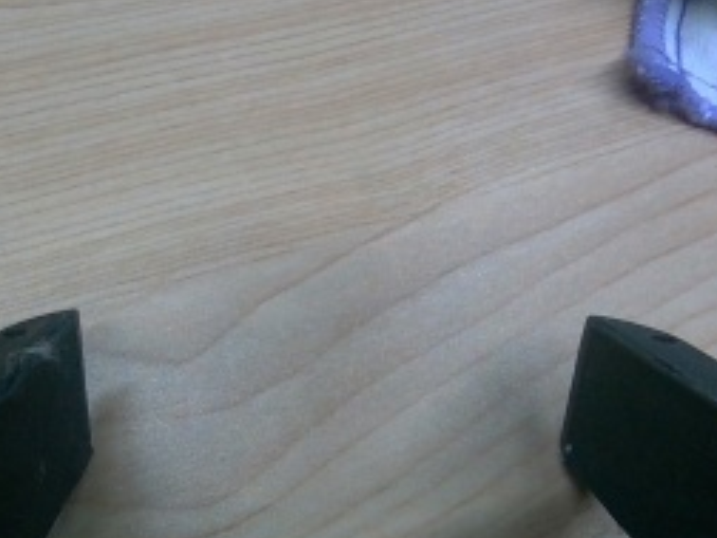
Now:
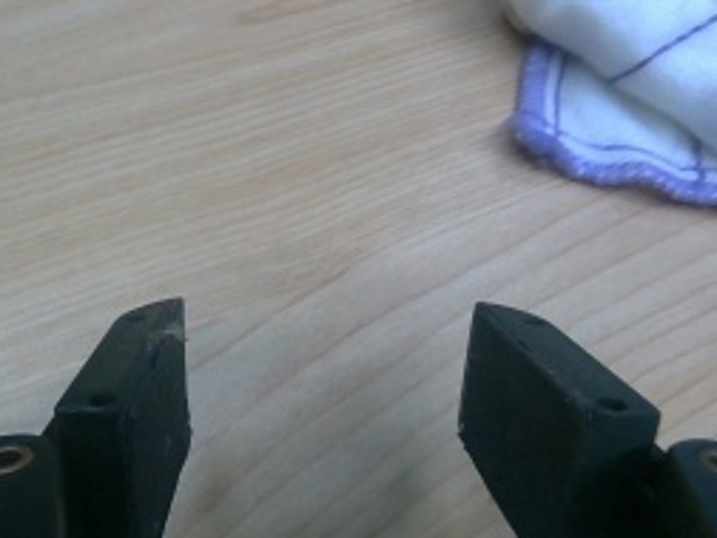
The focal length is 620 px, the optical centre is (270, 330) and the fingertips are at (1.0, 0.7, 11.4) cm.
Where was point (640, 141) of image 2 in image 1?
out of view
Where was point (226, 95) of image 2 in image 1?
[305, 11]
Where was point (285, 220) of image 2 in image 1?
[370, 148]
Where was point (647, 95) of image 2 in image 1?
out of view
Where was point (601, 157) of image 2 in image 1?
out of view
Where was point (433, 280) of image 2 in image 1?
[535, 223]
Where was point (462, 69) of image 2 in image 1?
[568, 1]
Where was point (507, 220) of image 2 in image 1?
[621, 164]
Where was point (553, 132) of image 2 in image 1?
[677, 70]
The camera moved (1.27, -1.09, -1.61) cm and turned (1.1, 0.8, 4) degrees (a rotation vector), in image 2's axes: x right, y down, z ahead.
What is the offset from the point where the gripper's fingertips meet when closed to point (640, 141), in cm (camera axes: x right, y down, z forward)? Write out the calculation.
Match in image 1: out of view, so can't triangulate
Depth by eye: about 15.0 cm
Right of the camera = (x - centre x) * depth / focal length = (640 - 270) * 15.0 / 620 = 9.0 cm
Down from the camera = (y - centre y) * depth / focal length = (141 - 330) * 15.0 / 620 = -4.6 cm
Offset = (right, down, depth) - fingertips = (9.0, -4.6, 15.0) - (1.0, 0.7, 11.4) = (8.0, -5.3, 3.6) cm
Would closing now pinch that exact spot? no
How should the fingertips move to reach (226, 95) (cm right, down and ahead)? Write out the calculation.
Match in image 1: (305, 11)
Lens distortion: small
Corrected for the turn = (305, 11) rotated by (-1.1, -0.8, -4) degrees = (274, 25)
Parallax in y = 25 - 95 = -70 px
Pixels from centre = 25 - 330 = -305 px
Depth = (focal length * move down - pixels from centre * move ahead) / parallax = (620 * (-1.09) - (-305) * (-1.61)) / (-70) = (-675.8 - 491.05) / (-70) = -1166.85 / (-70) = 16.7 cm
Right of the camera = (x - centre x) * depth / focal length = (226 - 270) * 16.7 / 620 = -1.2 cm
Down from the camera = (y - centre y) * depth / focal length = (95 - 330) * 16.7 / 620 = -6.3 cm
Offset = (right, down, depth) - fingertips = (-1.2, -6.3, 16.7) - (1.0, 0.7, 11.4) = (-2.2, -7.0, 5.3) cm
Would closing now pinch that exact spot? no
